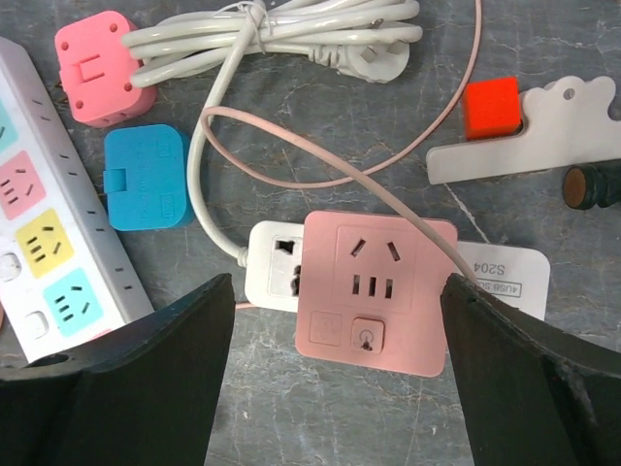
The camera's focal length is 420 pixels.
Question: If the photo is rotated 90 degrees clockwise, which ends up farther left: the orange cube located at <491, 106> or the white power strip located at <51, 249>?
Answer: the white power strip

Question: Would the white power strip mostly fit inside a crop of the image's right half?
Answer: no

Question: Ignoring the half of the frame that the white power strip is in, which half remains to look at, left or right?
Answer: right

Question: If a gradient fades the image to black at its top edge, which of the white power strip or the orange cube located at <491, 106> would be dimmed more?
Answer: the orange cube

